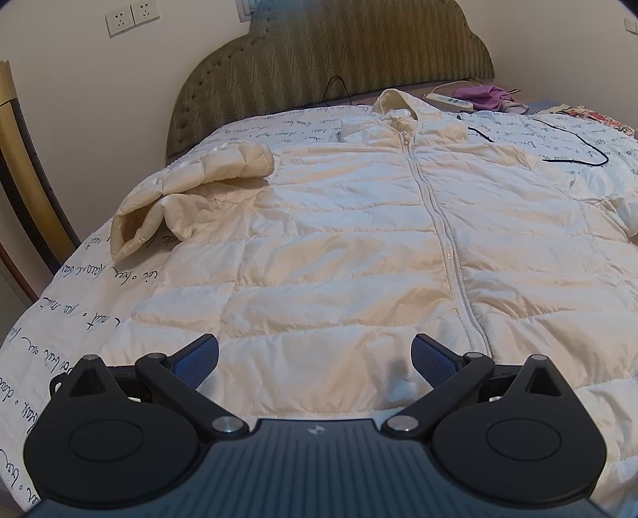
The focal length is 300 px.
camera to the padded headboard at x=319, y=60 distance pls 975 mm
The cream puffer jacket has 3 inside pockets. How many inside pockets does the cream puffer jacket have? 3 inside pockets
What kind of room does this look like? It looks like a bedroom, with a bed in view.
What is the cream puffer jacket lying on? The cream puffer jacket is lying on a bed covered with a white sheet with dark writing on it.
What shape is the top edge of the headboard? The top edge of the headboard is curved, with a raised middle section.
